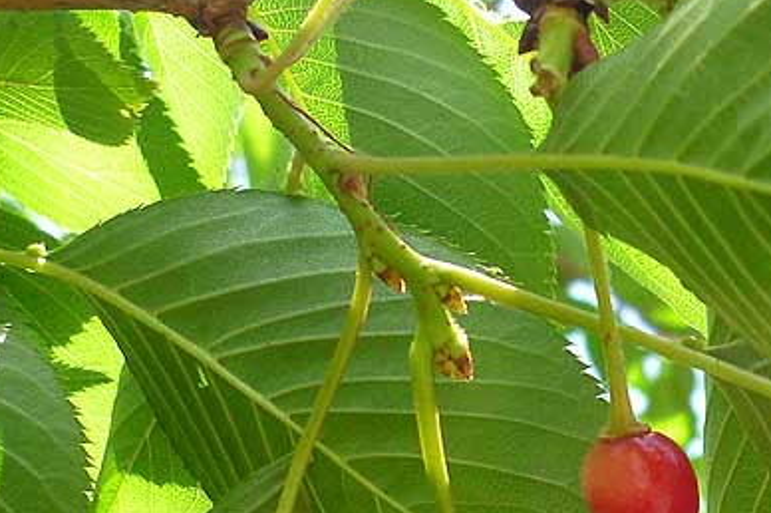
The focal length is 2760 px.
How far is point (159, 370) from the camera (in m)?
0.297
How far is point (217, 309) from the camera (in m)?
0.293
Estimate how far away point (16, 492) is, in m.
0.283
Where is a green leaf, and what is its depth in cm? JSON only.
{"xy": [370, 492], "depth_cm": 28.5}
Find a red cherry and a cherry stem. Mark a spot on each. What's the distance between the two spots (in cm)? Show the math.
Red cherry: pixel (640, 490), depth: about 26.1 cm
Cherry stem: pixel (611, 342), depth: about 26.0 cm
Offset in the image plane: about 1.4 cm
Depth offset = 26.1 - 26.0 = 0.1 cm
Total distance = sqrt(offset in the image plane^2 + depth offset^2) = sqrt(1.4^2 + 0.1^2) = 1.4 cm
